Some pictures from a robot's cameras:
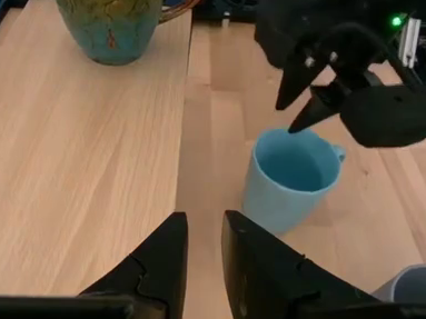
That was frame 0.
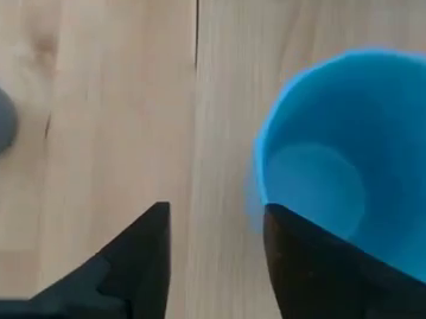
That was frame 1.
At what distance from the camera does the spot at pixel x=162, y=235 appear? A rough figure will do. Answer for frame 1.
roughly 0.09 metres

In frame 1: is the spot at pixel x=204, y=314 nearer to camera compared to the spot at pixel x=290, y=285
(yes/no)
no

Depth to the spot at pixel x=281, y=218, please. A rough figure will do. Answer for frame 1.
roughly 0.10 metres

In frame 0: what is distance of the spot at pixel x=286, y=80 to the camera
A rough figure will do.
roughly 0.36 metres

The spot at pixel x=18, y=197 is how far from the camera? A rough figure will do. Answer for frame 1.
roughly 0.36 metres

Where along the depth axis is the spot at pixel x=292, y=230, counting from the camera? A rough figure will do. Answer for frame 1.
roughly 0.09 metres

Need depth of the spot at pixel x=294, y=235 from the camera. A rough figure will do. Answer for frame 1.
roughly 0.09 metres

